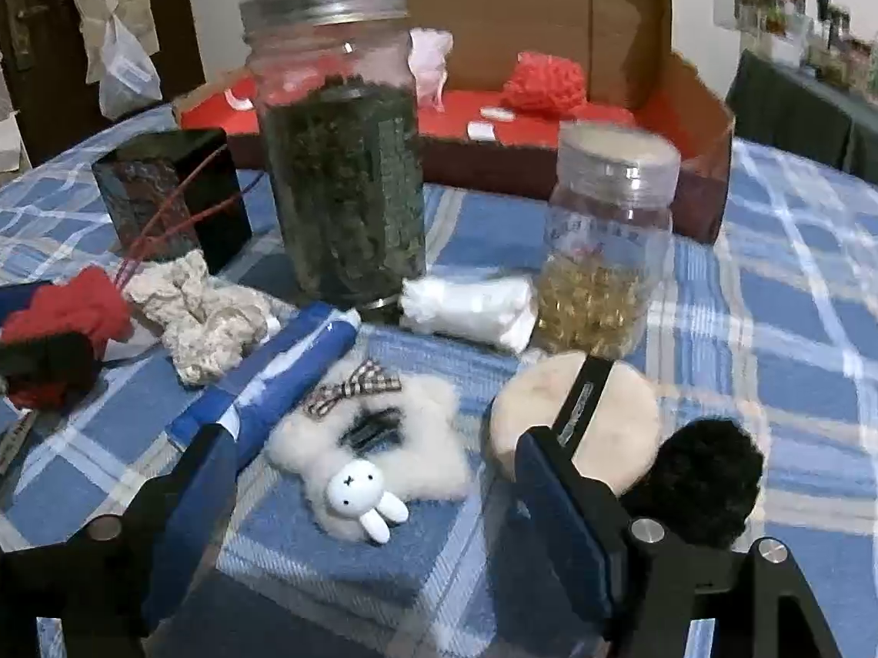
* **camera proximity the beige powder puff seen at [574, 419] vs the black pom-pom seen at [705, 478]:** black pom-pom
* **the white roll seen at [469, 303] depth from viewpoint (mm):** 161
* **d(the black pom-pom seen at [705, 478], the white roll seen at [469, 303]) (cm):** 9.6
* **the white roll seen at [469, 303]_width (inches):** 0.9
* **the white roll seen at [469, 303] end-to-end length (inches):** 1.9
